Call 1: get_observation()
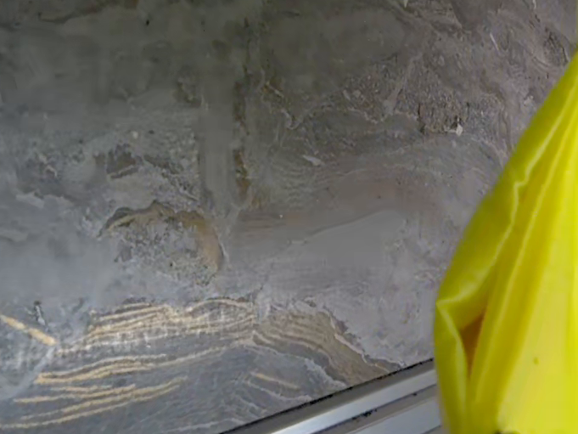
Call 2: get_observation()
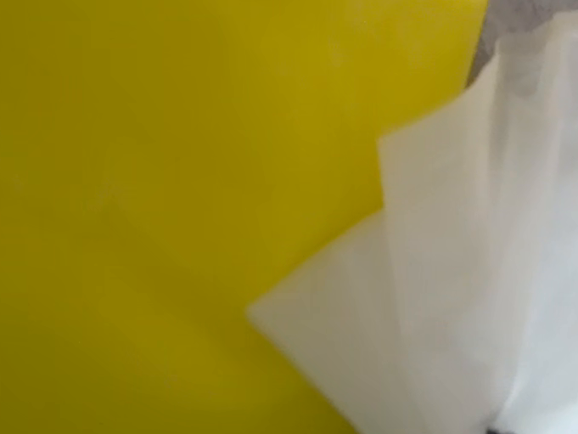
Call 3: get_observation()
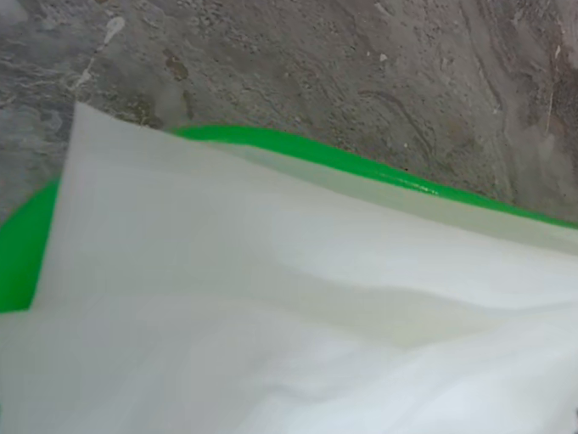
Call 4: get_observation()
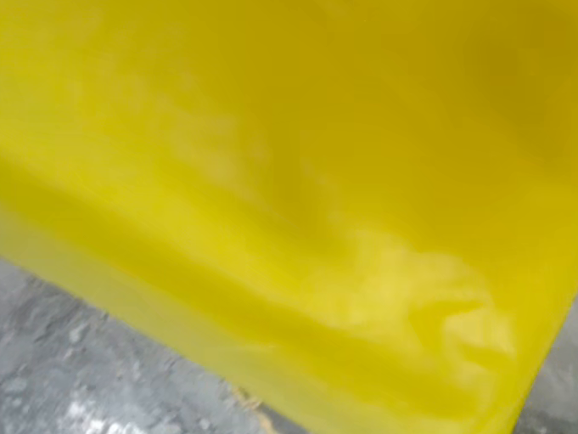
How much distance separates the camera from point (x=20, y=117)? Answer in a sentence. Point (x=20, y=117) sits 14.5 cm from the camera.
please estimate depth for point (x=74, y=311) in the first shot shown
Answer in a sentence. Looking through the camera, point (x=74, y=311) in the first shot shown is about 27.0 cm away.
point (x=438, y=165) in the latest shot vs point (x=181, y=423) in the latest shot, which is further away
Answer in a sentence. Given point (x=438, y=165) in the latest shot and point (x=181, y=423) in the latest shot, the farther one from the lens is point (x=181, y=423) in the latest shot.
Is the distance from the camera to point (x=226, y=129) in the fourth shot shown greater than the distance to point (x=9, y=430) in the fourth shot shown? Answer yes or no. no
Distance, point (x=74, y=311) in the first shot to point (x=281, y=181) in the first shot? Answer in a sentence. Point (x=74, y=311) in the first shot and point (x=281, y=181) in the first shot sit about 9.5 cm from each other.
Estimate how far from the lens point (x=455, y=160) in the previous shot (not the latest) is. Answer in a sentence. From where the picture was taken, point (x=455, y=160) in the previous shot (not the latest) is about 28.2 cm away.
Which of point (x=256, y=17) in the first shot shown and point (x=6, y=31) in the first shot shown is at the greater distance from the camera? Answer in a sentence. Comparing how far point (x=256, y=17) in the first shot shown and point (x=6, y=31) in the first shot shown are from the camera, the farther is point (x=256, y=17) in the first shot shown.
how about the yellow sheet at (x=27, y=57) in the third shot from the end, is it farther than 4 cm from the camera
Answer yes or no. yes
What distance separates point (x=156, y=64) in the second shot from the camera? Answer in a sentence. In camera coordinates, point (x=156, y=64) in the second shot has a depth of 8.8 cm.
